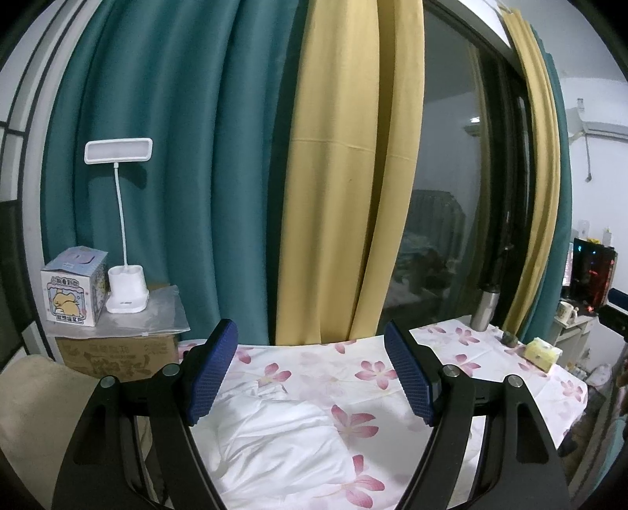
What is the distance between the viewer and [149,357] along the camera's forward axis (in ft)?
1.054

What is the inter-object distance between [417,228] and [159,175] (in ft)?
2.948

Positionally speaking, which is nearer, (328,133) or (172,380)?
(172,380)

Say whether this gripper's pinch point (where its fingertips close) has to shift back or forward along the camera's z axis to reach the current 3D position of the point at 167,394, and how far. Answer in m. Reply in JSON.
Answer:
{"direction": "back", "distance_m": 0.072}

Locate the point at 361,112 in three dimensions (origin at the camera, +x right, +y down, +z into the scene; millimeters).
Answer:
(100, -292, 425)

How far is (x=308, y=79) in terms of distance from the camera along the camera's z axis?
0.360m

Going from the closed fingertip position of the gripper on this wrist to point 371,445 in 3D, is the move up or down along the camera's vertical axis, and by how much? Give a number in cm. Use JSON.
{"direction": "down", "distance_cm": 27.8}

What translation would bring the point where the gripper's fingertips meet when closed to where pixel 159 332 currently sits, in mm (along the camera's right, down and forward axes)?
(-257, 95, 204)

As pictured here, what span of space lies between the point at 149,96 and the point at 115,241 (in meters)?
0.311

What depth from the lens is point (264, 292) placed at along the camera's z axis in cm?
51.3

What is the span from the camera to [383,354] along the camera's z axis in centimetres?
56.6

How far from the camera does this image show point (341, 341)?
0.623 metres

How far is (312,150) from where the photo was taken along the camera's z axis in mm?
404

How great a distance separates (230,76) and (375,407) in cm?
65.5

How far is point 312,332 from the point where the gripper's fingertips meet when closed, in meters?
0.455

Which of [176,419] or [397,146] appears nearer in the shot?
[176,419]

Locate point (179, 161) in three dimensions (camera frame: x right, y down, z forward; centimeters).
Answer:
(-23.2, -16.5, 35.6)

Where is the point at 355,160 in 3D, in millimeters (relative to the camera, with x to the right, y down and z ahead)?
(87, -195, 463)

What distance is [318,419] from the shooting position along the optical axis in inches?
12.19

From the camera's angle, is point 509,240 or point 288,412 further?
point 509,240

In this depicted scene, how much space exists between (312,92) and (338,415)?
0.587 m

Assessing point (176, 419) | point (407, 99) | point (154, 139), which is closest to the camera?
point (176, 419)

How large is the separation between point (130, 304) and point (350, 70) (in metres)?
0.635

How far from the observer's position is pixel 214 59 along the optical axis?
282 millimetres

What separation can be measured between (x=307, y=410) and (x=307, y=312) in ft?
0.784

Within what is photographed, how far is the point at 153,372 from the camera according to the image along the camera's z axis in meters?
0.330

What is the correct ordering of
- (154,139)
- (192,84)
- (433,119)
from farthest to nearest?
1. (433,119)
2. (154,139)
3. (192,84)
